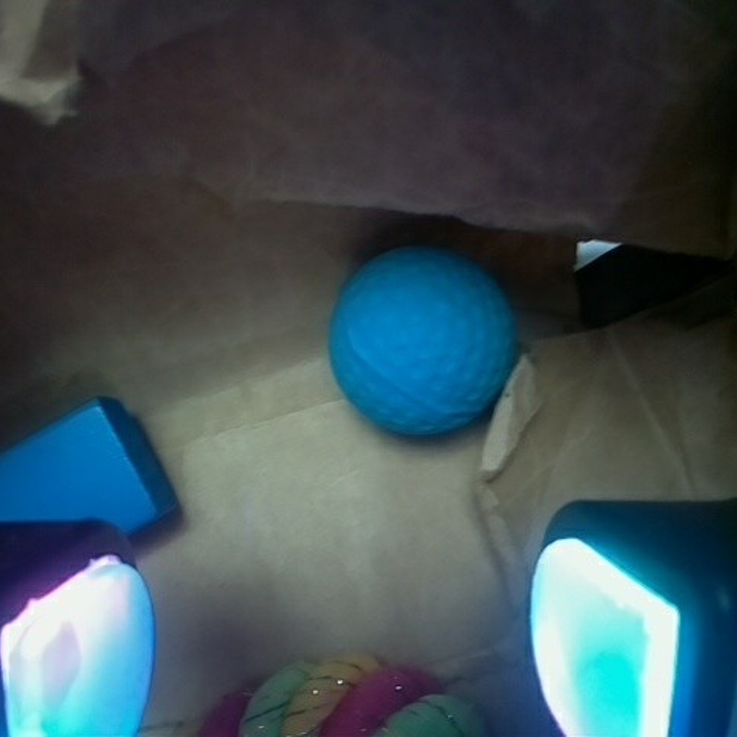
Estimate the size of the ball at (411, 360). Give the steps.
Real span ≈ 3.8 cm
Opposite edges: (379, 425), (463, 257)
Apparent span = sqrt((463 - 379)^2 + (425 - 257)^2) = 188 px
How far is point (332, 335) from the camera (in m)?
0.106
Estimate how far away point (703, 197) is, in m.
0.063
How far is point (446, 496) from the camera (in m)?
0.116
